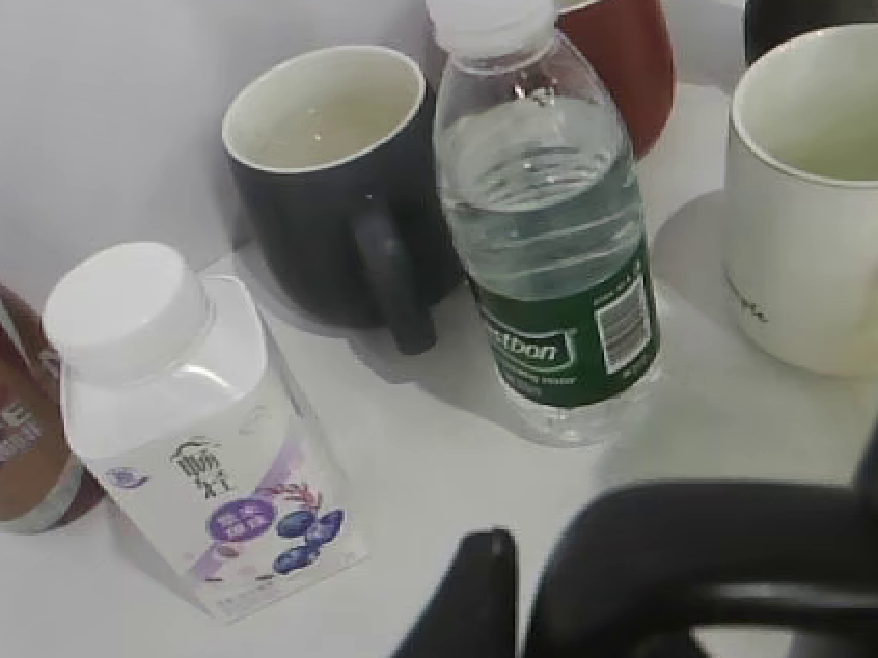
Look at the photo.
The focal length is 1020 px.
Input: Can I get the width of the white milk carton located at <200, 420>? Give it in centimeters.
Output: 5.8 cm
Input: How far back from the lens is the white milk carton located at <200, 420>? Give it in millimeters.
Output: 276 mm
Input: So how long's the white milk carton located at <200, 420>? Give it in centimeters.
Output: 12.5 cm
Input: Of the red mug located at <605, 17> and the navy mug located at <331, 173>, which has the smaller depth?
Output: the navy mug
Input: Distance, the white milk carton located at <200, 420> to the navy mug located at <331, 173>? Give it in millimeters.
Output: 113 mm
